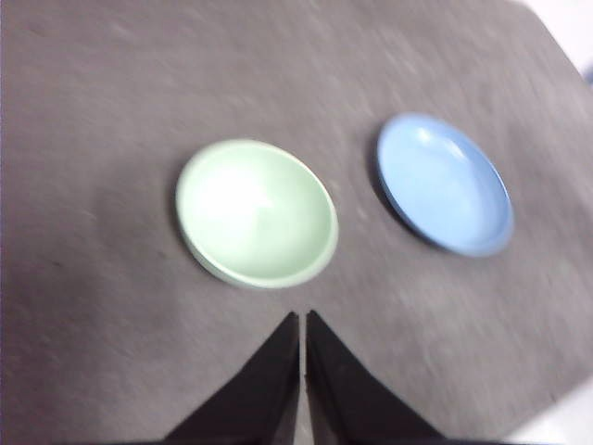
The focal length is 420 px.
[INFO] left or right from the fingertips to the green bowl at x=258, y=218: Left
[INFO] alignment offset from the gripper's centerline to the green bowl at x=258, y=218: Left 4.5 cm and down 6.5 cm
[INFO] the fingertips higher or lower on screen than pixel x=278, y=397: Higher
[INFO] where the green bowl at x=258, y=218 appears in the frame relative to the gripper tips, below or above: Above
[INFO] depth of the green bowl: 40.1 cm
